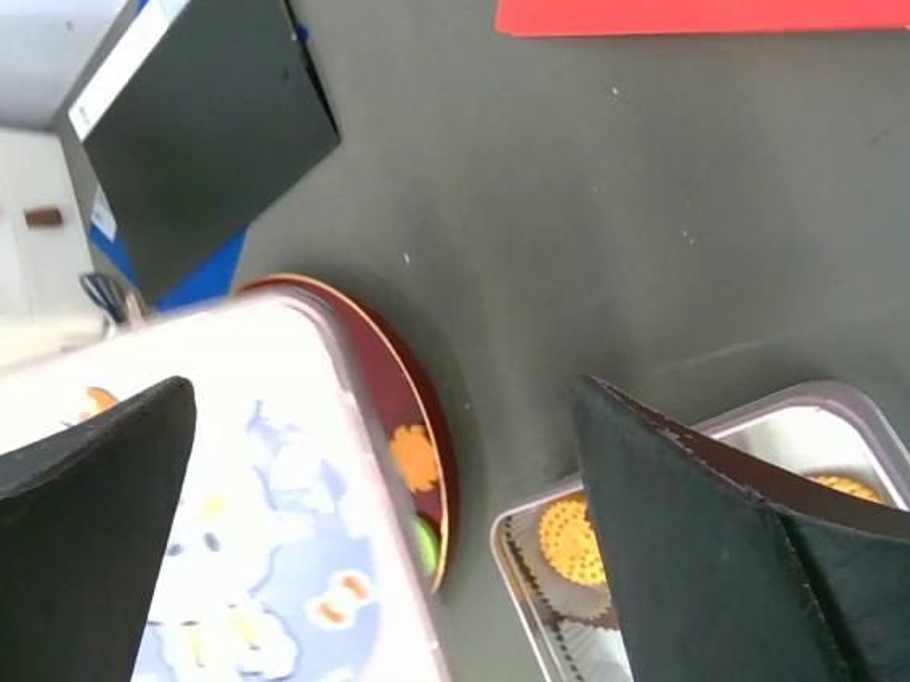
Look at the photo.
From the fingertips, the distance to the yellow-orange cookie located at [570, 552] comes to twenty-five centimetres.
